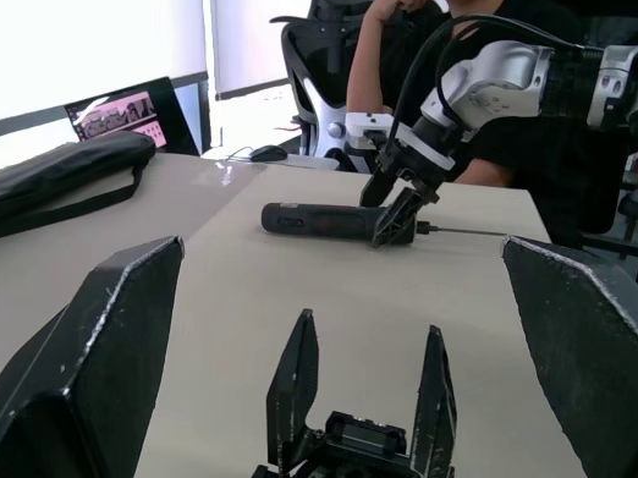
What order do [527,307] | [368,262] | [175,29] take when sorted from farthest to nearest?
[175,29] > [368,262] > [527,307]

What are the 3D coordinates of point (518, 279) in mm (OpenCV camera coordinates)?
(39, 8, 96)

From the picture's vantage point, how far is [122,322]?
0.233 ft

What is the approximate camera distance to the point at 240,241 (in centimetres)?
52.9

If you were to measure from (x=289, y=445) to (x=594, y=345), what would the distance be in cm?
14.8

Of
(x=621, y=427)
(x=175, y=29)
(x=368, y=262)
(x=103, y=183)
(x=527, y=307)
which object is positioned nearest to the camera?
(x=621, y=427)

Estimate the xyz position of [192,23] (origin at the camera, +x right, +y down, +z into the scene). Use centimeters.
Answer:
(-36.6, -62.2, 136.6)

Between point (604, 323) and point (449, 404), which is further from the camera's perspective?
point (449, 404)

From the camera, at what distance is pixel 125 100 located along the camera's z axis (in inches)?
39.53

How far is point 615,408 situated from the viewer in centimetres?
7.0

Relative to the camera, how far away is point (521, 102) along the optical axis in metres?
0.410

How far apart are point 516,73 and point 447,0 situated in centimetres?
54.7

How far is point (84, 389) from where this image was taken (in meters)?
0.061

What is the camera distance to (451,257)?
502mm

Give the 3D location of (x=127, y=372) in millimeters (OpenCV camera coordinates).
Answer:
(-29, 20, 72)

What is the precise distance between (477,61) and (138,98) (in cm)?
82.6

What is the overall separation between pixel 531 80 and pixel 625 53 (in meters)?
0.067

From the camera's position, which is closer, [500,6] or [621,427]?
[621,427]

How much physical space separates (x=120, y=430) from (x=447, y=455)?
14.1 centimetres

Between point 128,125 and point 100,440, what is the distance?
105.3 cm

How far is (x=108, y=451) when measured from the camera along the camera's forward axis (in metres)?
0.067

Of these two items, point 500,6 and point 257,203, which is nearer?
point 257,203

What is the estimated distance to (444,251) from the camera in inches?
20.30
